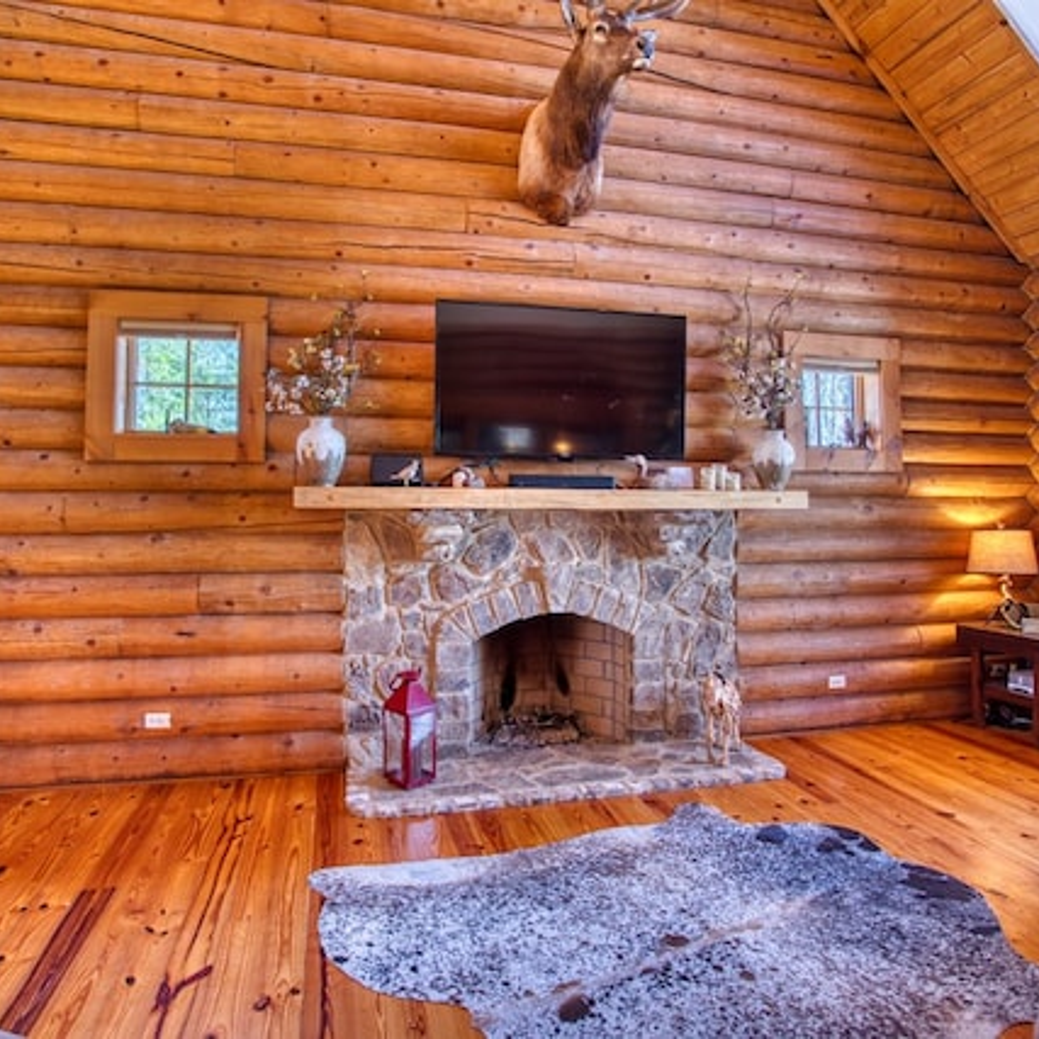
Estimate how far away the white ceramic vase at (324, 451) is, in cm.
337.7
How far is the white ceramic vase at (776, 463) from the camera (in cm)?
395.3
